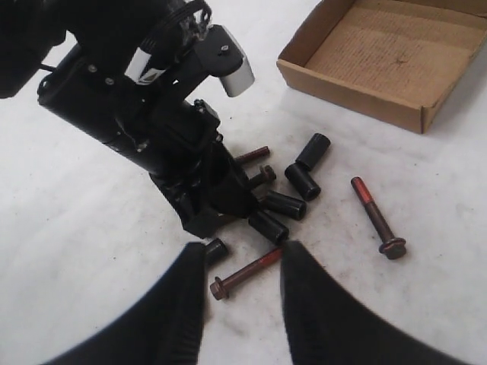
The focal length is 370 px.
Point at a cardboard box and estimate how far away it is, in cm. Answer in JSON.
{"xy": [388, 60], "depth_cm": 37.8}
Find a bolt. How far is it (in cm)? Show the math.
Position in the image: (221, 288)
Opposite edges: (213, 294), (272, 250)
Size in pixels = √((272 - 213)² + (294 - 250)²) = 74 px
True size ≈ 6.1 cm
Depth = focal length × true size / size in pixels = 370 × 6.1 / 74 = 30.5 cm
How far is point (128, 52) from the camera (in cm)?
22.5
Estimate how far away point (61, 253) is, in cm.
41.4
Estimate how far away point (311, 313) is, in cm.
8.0
